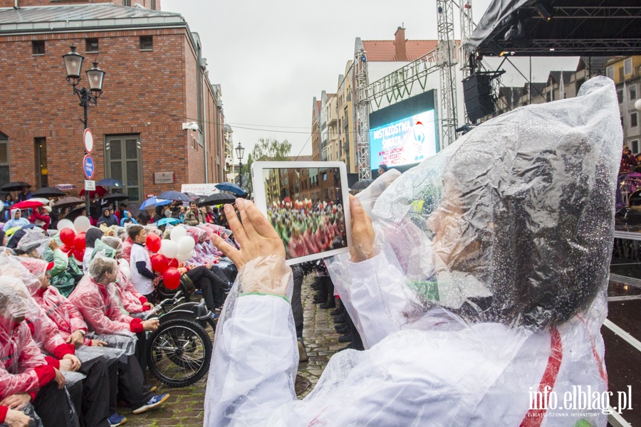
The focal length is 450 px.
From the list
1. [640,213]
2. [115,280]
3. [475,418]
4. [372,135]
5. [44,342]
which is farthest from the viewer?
[372,135]

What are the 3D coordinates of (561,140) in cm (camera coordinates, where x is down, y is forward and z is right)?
(-16, 101, 54)

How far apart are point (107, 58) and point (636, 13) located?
17251mm

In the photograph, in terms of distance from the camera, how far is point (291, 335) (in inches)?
42.4

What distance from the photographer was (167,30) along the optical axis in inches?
702

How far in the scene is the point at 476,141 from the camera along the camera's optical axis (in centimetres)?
109

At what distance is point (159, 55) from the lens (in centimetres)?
1781

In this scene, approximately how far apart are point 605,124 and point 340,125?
55.8 m

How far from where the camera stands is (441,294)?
110 cm

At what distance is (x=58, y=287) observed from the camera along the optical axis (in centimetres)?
495

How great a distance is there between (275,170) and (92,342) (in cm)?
361

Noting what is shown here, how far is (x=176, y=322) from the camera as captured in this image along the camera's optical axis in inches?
190

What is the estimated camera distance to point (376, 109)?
77.7 feet

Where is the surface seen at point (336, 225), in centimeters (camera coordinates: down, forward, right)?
(4, 141, 5)

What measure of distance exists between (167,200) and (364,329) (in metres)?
14.0

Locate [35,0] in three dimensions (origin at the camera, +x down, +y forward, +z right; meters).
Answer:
(-9.72, 20.47, -12.99)

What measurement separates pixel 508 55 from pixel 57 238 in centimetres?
927

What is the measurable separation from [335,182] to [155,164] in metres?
17.6

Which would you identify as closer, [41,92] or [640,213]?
[640,213]

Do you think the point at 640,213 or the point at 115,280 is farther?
the point at 640,213

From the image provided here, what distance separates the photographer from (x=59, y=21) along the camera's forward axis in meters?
17.8

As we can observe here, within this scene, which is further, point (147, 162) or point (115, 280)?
point (147, 162)

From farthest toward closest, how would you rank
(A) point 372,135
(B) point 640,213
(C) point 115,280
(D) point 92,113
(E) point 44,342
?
(A) point 372,135
(D) point 92,113
(B) point 640,213
(C) point 115,280
(E) point 44,342
